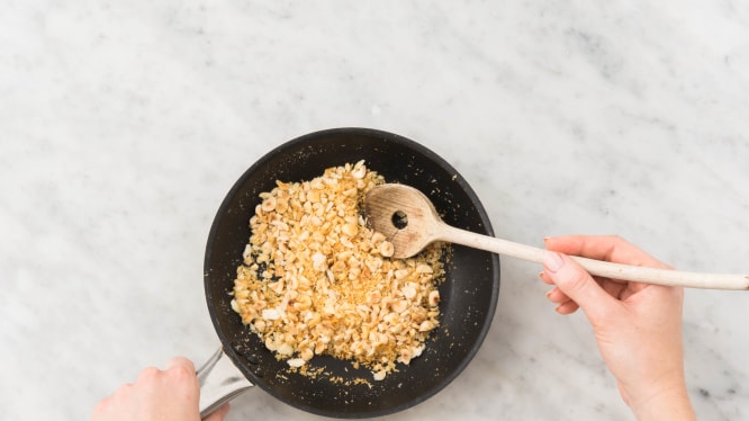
Hey, how wide's the crushed nut pile?
(A) 657 mm
(B) 169 mm
(C) 1295 mm
(D) 334 mm
(B)
For the pan rim, is its width over 100 mm?
(A) Yes
(B) No
(A)
